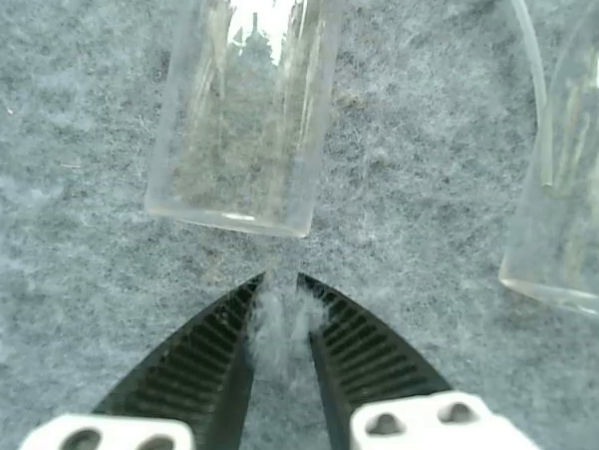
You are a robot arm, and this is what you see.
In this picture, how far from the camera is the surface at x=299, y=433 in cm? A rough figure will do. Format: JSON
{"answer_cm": 13}

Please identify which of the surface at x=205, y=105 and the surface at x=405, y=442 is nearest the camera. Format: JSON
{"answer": "surface at x=405, y=442"}

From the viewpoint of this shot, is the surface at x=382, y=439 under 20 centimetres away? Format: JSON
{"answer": true}

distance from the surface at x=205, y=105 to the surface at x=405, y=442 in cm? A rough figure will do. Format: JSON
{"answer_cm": 11}

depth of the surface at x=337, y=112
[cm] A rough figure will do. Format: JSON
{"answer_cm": 14}

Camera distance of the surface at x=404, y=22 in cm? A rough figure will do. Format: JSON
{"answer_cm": 14}

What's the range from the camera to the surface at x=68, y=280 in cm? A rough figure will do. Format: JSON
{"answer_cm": 13}

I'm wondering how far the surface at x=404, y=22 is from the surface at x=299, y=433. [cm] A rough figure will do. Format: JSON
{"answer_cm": 13}

